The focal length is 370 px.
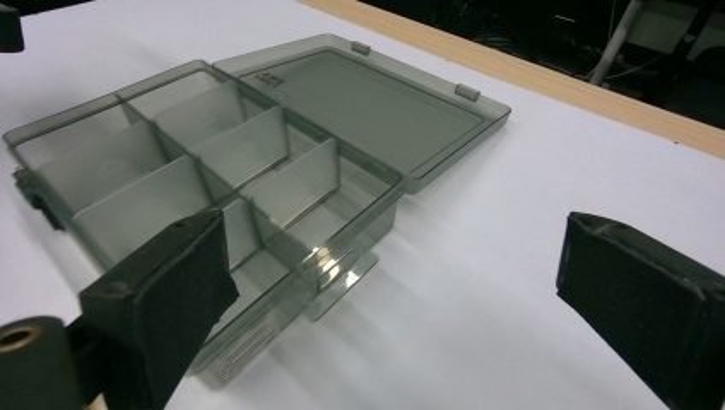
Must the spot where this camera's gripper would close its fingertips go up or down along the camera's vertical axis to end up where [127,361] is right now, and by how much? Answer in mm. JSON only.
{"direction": "down", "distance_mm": 19}

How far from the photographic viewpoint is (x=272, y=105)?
24.2 cm

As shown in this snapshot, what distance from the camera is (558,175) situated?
0.838ft

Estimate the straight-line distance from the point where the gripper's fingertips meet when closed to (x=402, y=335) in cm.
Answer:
8.8

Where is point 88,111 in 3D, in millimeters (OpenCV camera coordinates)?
(-178, -60, 239)

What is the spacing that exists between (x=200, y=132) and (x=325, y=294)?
163mm

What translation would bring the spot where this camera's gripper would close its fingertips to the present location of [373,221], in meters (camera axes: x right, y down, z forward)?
(-0.003, 0.002, 0.079)

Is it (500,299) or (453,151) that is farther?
(453,151)

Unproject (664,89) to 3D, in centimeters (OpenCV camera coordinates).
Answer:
(65.9, -25.0, 80.3)

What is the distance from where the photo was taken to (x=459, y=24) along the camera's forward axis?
171.8 centimetres

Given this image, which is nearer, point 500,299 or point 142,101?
point 500,299

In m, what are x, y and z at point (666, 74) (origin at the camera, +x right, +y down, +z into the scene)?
(0.659, -0.282, 0.799)

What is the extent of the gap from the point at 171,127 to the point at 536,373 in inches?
9.71

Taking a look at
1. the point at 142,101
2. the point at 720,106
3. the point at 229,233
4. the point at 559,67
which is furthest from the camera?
the point at 559,67

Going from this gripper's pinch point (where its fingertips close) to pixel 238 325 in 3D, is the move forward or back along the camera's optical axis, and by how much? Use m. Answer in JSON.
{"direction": "forward", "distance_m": 0.029}

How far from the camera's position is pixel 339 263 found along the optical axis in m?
0.166

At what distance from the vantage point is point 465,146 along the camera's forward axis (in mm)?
264

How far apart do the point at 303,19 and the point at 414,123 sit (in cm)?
23.4

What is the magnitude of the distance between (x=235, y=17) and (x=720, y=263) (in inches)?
19.12

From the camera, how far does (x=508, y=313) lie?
0.187 meters

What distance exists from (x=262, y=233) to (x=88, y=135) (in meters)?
0.149

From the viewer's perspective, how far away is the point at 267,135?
237mm

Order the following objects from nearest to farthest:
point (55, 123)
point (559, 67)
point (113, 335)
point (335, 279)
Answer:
point (113, 335), point (335, 279), point (55, 123), point (559, 67)

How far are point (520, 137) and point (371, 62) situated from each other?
0.534 feet

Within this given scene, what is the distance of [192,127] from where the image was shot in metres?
0.248

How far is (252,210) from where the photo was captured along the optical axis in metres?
0.185

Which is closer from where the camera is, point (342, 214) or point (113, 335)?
point (113, 335)
